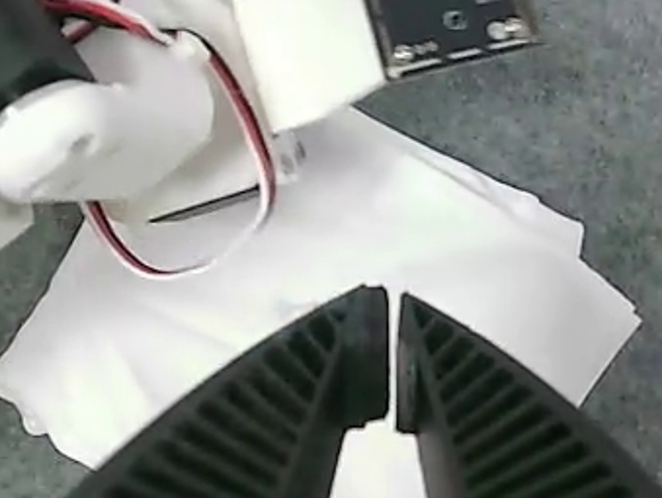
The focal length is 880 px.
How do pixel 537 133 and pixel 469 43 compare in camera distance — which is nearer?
pixel 469 43

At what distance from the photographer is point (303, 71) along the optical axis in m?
0.203

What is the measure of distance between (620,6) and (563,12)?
2.8 centimetres

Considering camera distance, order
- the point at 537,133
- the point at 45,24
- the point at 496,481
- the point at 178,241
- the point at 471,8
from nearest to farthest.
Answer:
the point at 496,481, the point at 45,24, the point at 471,8, the point at 178,241, the point at 537,133

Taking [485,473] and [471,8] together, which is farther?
[471,8]

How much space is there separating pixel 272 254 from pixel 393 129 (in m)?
0.071

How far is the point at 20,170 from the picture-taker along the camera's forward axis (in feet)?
0.481

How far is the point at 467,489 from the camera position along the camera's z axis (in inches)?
3.68

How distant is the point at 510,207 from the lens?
32.6 centimetres

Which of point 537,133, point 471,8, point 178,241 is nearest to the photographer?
point 471,8

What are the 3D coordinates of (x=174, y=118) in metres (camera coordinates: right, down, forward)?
(-0.030, -0.026, 0.176)

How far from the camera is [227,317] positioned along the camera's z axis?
31.0 centimetres

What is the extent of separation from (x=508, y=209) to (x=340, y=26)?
0.150 m

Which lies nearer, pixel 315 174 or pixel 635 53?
pixel 315 174

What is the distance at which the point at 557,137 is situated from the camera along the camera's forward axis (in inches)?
13.88

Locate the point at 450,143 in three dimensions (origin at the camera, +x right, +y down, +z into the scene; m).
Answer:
(0.047, -0.042, 0.346)

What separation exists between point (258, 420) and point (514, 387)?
0.031 m

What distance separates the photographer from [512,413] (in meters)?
0.104

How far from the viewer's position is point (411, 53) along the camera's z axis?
188 mm

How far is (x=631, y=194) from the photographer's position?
0.352m

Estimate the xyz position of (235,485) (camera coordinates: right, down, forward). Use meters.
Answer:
(-0.010, 0.024, 0.096)

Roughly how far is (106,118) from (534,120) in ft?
0.777
